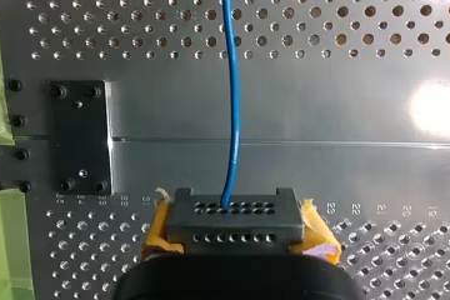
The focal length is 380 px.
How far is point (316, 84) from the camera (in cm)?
29.7
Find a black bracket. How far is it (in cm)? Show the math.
Position in the image: (78, 96)
Edges: (76, 82), (86, 194)
Apparent span = √((86 - 76)² + (194 - 82)²) = 112 px
Physical span ≈ 9.7 cm
Distance = focal length × physical span / apparent span = 380 × 9.7 / 112 = 32.9 cm
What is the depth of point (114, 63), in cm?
31.3
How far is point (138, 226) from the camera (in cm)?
33.8
